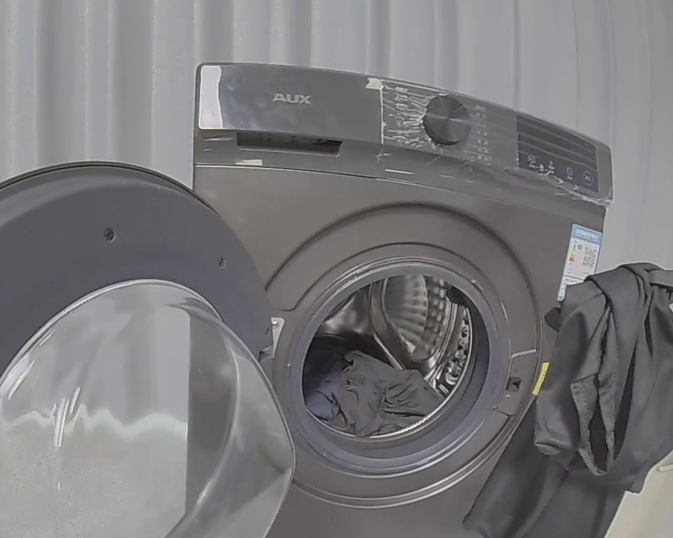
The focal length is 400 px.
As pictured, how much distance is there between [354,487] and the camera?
579 millimetres

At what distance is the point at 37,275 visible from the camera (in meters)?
0.185

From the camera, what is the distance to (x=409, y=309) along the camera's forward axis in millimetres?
864

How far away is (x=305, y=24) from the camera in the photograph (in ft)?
3.248

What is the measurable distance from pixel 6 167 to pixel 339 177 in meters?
0.859

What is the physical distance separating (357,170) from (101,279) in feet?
1.126

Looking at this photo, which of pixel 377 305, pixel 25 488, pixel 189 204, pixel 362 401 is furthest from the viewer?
pixel 377 305

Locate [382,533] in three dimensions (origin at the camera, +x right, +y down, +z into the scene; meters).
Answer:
(0.108, 0.440, 0.607)

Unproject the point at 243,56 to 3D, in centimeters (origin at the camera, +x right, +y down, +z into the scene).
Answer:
(-19.2, -53.2, 94.5)

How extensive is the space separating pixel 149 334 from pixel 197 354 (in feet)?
0.210

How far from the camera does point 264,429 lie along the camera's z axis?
35.4cm

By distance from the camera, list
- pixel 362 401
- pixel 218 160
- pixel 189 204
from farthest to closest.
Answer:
pixel 362 401, pixel 218 160, pixel 189 204

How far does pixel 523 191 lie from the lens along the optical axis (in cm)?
55.3

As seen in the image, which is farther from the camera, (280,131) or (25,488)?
(280,131)

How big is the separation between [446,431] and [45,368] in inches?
23.21

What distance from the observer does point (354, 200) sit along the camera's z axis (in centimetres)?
50.5

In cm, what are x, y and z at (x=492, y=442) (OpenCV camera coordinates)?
(27.0, 26.4, 62.3)

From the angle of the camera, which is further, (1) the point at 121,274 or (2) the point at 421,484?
(2) the point at 421,484

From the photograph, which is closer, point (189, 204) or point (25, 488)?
point (25, 488)

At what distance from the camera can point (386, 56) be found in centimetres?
106.0

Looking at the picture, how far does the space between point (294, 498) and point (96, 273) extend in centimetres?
49.7

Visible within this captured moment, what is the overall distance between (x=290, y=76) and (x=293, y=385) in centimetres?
39.2

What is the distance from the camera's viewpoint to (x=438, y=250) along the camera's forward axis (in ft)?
1.819
